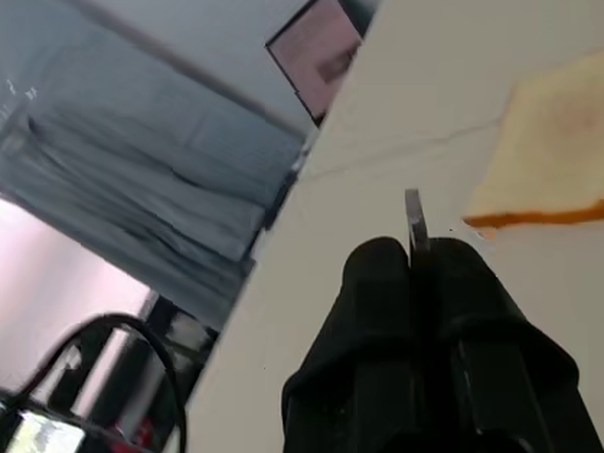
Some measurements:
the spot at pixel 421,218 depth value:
0.095m.
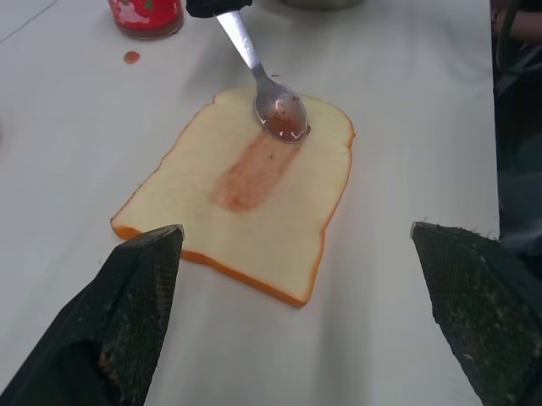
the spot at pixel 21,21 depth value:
0.288m.
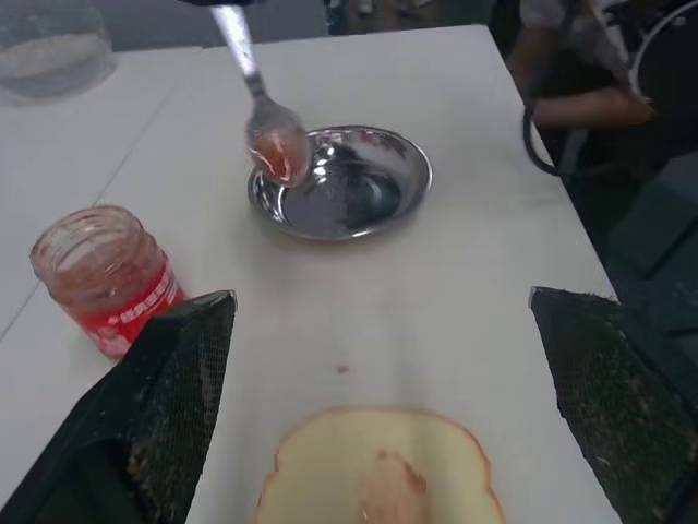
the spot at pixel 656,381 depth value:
0.061m.
